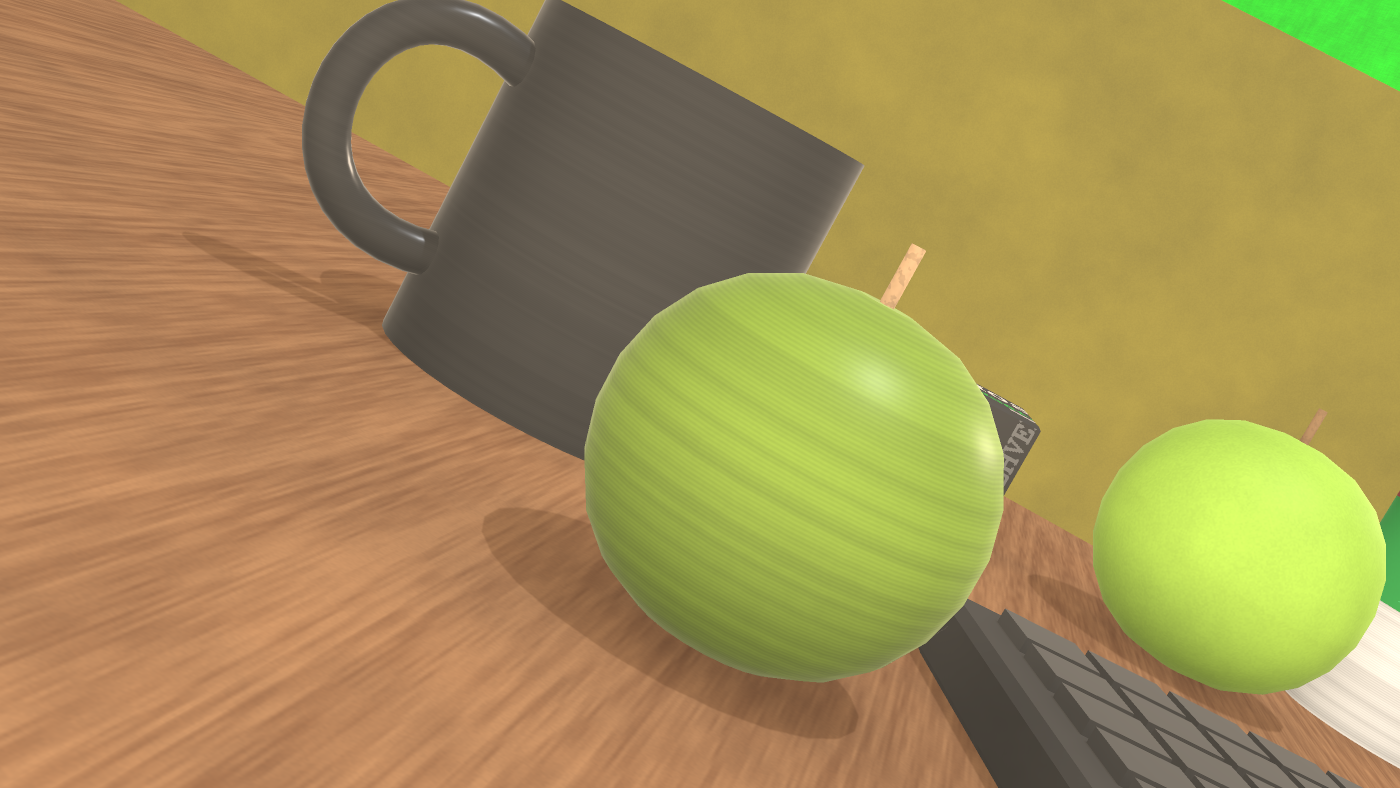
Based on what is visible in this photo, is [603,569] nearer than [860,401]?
No

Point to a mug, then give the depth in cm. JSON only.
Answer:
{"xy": [566, 203], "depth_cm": 33.7}

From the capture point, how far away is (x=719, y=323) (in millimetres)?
248

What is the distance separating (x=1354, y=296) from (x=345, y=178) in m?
0.657

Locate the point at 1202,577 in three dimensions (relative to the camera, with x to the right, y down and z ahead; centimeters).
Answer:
(12.7, 4.7, 43.4)

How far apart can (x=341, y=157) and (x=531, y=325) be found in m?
0.051

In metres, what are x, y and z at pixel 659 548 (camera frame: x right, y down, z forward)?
(-0.006, 0.022, 0.244)

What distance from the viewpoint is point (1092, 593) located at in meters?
0.523

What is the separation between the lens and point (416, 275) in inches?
14.17

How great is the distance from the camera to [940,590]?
24.8cm

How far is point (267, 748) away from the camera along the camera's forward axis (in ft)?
0.543

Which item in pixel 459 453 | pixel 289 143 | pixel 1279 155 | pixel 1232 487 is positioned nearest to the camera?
pixel 459 453

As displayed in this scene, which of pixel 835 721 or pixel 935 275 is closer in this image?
pixel 835 721

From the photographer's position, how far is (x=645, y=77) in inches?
13.09

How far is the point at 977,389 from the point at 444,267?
0.442ft

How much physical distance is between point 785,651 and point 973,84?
68.5cm

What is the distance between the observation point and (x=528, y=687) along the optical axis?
0.215m

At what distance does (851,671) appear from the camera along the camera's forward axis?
25.4 cm
